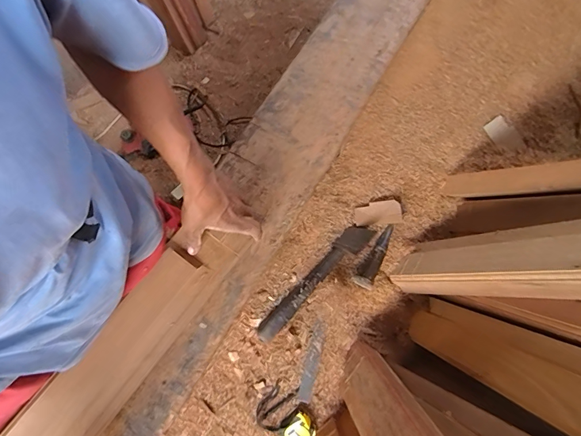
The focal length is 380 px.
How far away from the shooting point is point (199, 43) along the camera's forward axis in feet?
4.924

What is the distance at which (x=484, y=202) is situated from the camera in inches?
30.40

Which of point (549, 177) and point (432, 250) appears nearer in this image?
point (549, 177)

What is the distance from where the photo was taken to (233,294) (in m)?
0.630

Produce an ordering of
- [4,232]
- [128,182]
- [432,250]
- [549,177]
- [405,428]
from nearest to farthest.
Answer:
[4,232]
[128,182]
[405,428]
[549,177]
[432,250]

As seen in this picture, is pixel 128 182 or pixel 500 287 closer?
pixel 128 182

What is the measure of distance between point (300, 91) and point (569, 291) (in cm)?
55.3

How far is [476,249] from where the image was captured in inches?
25.89

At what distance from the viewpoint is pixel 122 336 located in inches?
22.26

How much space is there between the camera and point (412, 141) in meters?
0.870

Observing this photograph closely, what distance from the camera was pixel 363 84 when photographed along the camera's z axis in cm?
75.8

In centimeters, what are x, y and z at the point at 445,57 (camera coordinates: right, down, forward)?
(34.5, -35.8, 83.8)

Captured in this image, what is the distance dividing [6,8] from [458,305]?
77.9cm

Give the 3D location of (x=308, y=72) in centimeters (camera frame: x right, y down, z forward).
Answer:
(3.5, -29.4, 76.0)

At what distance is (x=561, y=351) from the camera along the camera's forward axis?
50.5cm

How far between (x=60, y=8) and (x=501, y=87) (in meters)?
0.881

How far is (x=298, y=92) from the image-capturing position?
0.747 meters

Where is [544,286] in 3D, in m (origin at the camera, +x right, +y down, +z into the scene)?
(0.356, 0.096, 0.528)

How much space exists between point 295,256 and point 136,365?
40.9 cm

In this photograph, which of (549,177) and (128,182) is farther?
(549,177)

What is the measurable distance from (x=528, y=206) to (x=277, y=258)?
0.510 meters

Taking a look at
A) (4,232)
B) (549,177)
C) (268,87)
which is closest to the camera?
(4,232)

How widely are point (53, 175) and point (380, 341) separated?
2.410 ft
